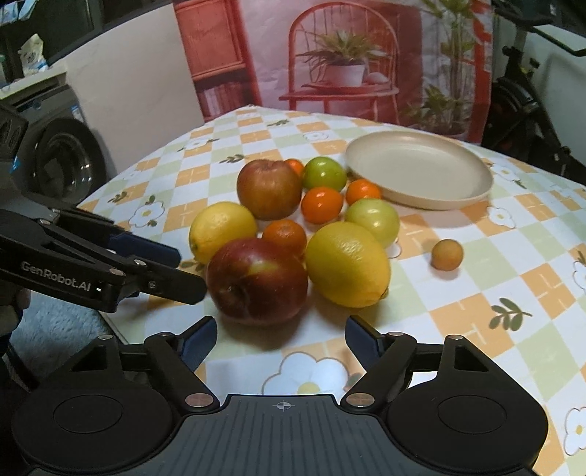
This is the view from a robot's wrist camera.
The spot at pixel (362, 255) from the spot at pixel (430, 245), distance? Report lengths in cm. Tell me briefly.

It's about 10.9 centimeters.

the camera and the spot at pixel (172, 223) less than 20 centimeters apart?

Nope

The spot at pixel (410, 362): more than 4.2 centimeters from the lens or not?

Yep

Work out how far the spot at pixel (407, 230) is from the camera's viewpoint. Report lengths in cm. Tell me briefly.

24.7 centimeters or so.

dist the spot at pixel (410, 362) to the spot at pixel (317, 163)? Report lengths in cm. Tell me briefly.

Close to 24.1 centimeters.

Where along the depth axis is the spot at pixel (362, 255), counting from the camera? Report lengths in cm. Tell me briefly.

Its depth is about 16.5 centimeters.

